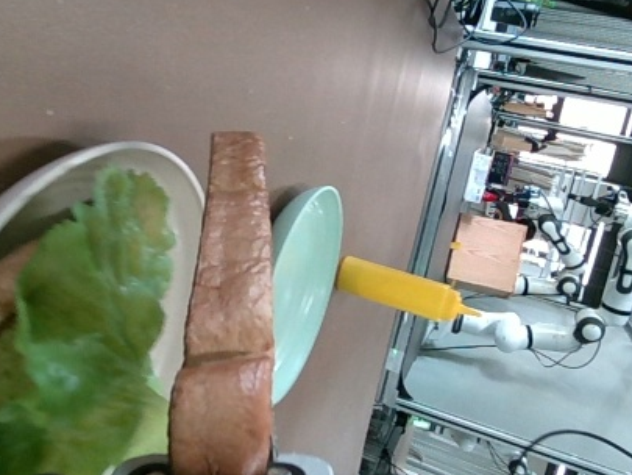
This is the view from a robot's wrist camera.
how far is the point at (326, 219) from the point at (253, 225) in real life
Answer in centimeters. 43.4 centimetres
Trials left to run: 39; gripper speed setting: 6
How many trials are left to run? There are 39 trials left to run.
How much distance separates the camera from the lettuce leaf seen at (83, 350)? Answer in centimeters. 19.4 centimetres
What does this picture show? A sideways view of a brown tabletop with food and plates in front and white robot arms in a lab-like space behind.
Estimate the distance between the camera and the point at (326, 219). Answer in centimeters. 58.8 centimetres
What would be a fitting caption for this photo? Sandwich-making practice in a robot lab.
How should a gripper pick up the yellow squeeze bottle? Grip it gently around the body so that nothing squirts out of the nozzle.
